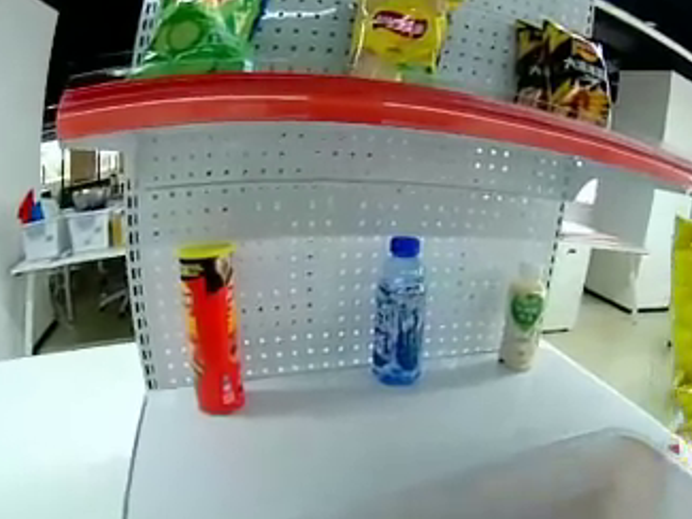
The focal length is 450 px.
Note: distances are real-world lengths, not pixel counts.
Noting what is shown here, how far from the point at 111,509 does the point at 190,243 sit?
41.5 cm

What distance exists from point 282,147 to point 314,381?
1.088 feet

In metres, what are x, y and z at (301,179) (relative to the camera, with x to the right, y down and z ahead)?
(-0.065, -0.112, 0.621)

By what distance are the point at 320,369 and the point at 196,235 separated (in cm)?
27.4

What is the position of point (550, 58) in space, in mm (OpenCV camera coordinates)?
(273, -314, 571)

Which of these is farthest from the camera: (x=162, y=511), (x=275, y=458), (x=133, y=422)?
(x=133, y=422)

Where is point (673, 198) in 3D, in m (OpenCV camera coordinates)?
(3.154, -0.789, 3.597)

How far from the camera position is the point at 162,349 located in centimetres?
62.0

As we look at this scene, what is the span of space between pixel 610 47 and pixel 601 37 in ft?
0.912

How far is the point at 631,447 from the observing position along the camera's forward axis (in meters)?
0.374

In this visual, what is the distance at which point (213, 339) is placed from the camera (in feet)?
1.711

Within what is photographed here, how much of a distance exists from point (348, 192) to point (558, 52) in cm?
36.9

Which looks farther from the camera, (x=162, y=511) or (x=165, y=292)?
(x=165, y=292)

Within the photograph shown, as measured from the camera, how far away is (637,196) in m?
3.722

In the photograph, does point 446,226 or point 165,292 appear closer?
point 165,292

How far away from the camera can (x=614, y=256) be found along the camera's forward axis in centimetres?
397.0

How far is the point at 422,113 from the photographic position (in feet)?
1.093

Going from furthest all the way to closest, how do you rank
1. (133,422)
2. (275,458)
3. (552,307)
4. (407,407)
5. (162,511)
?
(552,307), (133,422), (407,407), (275,458), (162,511)

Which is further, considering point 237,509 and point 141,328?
point 141,328

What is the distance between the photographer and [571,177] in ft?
2.346

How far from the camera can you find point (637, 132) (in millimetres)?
3721

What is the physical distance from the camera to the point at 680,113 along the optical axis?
11.099 ft

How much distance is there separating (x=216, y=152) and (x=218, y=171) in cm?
2.6
